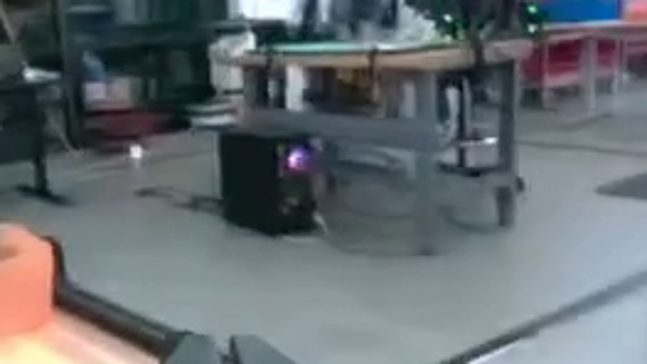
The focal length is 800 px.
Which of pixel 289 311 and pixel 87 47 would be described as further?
pixel 87 47

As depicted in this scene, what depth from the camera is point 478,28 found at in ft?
11.874

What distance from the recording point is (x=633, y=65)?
6.336 meters

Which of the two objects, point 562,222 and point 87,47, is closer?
point 562,222

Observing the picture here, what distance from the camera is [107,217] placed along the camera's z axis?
415.9 cm

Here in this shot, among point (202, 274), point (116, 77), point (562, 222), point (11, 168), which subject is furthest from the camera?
point (116, 77)

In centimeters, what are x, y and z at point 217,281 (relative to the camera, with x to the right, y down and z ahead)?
(-42.9, 39.9, 318.7)

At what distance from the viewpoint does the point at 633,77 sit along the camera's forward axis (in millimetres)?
6388

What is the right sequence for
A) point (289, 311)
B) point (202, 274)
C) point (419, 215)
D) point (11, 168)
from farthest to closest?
point (11, 168) > point (419, 215) > point (202, 274) > point (289, 311)

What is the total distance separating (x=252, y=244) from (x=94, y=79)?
6.742 ft

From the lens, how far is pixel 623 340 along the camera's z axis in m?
2.607

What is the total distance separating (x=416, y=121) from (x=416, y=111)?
44 millimetres

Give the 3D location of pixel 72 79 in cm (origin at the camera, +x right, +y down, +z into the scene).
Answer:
(-160.1, -65.9, 497.6)

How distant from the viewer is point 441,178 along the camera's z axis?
3.723 meters

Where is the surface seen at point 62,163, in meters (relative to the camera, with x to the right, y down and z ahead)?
(-1.711, -0.129, 5.082)

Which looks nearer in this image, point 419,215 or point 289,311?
point 289,311

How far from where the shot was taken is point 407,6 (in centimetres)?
387.9

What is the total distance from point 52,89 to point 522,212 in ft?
9.328

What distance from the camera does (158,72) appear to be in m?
5.400

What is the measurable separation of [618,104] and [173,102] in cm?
308.0

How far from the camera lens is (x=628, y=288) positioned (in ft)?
9.882

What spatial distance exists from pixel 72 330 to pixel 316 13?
12.188ft

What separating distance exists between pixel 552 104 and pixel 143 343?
18.780 feet
